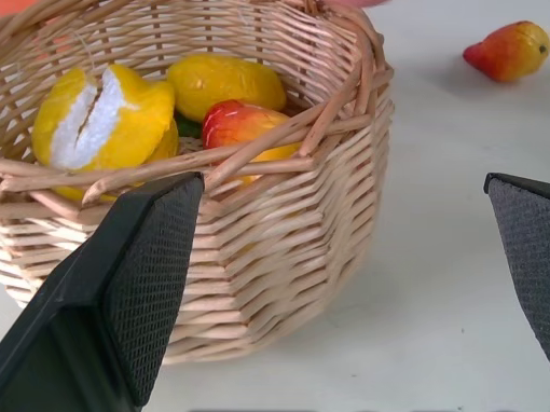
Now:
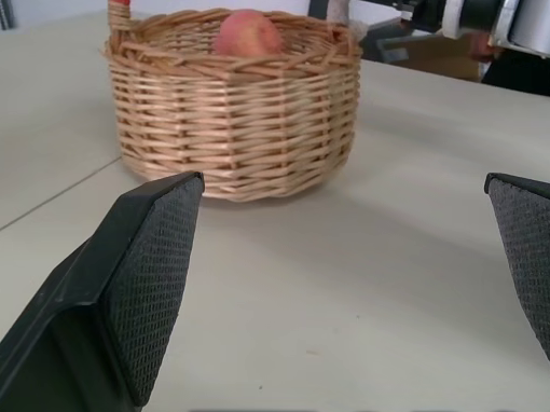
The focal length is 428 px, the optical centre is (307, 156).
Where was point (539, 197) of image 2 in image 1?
on the gripper
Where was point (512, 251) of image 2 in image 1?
on the gripper
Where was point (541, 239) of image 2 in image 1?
on the gripper
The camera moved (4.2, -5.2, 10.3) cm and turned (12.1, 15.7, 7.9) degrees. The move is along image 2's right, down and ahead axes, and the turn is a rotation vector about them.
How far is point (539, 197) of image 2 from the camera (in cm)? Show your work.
In image 1: it moves with the camera, so can't triangulate
Depth by eye ~ 8.0 cm
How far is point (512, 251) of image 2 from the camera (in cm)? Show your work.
In image 1: it moves with the camera, so can't triangulate
Depth by eye ~ 9.2 cm
